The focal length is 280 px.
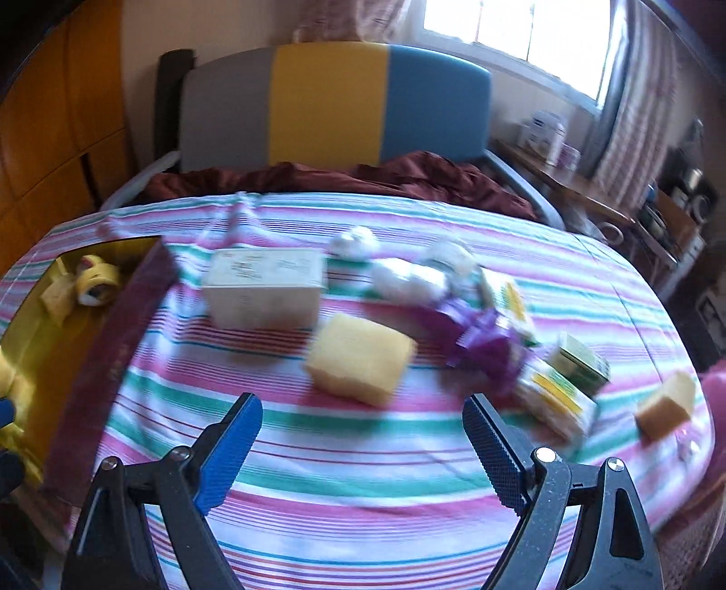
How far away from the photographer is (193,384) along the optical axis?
0.610 ft

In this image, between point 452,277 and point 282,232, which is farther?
point 282,232

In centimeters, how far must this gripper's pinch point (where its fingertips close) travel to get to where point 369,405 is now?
7.1

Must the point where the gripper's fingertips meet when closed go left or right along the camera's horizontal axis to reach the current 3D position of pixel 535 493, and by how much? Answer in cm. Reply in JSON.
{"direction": "right", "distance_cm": 4.6}

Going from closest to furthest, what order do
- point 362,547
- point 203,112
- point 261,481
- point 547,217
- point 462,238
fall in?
1. point 362,547
2. point 261,481
3. point 462,238
4. point 547,217
5. point 203,112

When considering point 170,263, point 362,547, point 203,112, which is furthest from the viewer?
point 203,112

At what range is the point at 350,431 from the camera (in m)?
0.18

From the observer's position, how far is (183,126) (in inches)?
26.95

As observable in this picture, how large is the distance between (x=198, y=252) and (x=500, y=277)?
1.183 ft

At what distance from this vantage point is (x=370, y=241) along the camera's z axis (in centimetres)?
28.0

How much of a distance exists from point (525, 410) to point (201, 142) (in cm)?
114.1

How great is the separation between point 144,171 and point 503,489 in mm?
1078

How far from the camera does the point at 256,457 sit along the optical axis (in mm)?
158

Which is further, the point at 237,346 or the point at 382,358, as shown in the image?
the point at 237,346

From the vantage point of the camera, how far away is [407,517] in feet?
0.46

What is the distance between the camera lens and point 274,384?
0.649ft

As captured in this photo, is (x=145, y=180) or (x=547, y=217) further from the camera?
(x=145, y=180)

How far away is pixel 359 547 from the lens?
0.13 metres

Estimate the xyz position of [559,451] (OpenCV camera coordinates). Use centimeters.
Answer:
(16.6, 11.2, 17.0)

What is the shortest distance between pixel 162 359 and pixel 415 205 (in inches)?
15.87

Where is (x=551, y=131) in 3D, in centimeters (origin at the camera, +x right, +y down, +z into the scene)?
(78.2, -76.8, 75.5)

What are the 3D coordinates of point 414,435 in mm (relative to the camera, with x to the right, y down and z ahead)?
(37, 82, 182)

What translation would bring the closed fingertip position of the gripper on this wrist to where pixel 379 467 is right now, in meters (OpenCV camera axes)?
(0.011, 0.062, 0.035)

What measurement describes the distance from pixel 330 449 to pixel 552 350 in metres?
0.23

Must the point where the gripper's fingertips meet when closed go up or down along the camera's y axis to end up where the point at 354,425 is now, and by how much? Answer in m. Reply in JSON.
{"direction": "down", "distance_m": 0.038}

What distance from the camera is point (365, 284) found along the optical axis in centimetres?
28.1

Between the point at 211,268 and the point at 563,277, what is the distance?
449 mm
